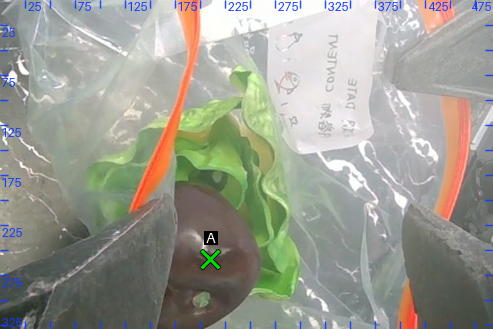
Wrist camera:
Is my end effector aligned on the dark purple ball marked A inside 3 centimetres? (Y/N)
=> N.
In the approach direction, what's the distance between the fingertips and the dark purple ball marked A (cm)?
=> 1.0
